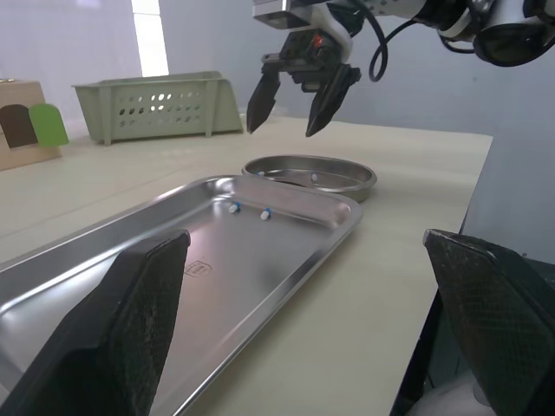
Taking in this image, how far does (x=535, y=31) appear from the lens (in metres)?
0.335

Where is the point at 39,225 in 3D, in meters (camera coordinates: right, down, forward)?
(-0.255, 0.018, 0.354)

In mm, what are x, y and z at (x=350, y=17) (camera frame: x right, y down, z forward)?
(68, -187, 333)

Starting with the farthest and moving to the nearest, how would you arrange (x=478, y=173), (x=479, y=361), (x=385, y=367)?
1. (x=478, y=173)
2. (x=385, y=367)
3. (x=479, y=361)

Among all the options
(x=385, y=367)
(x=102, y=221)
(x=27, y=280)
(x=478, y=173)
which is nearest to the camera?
(x=385, y=367)

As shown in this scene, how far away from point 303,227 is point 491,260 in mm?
263

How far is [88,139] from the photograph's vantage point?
2.386 feet

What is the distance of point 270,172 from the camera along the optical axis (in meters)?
0.481

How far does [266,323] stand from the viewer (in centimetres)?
21.5

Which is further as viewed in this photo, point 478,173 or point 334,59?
point 478,173

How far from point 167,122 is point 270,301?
566mm

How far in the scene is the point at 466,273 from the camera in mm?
81

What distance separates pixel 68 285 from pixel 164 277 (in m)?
0.240

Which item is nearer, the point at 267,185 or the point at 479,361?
the point at 479,361

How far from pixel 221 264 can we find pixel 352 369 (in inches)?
5.28

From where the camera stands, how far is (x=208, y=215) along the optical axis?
1.207 ft

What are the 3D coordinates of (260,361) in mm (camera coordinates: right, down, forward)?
(-12, 85, 189)

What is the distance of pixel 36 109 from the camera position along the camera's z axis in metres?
0.564

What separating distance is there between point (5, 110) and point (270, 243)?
528mm

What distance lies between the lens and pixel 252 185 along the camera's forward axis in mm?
396

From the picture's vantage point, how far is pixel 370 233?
31.9 centimetres

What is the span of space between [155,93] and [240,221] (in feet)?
1.424

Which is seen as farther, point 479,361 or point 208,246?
point 208,246
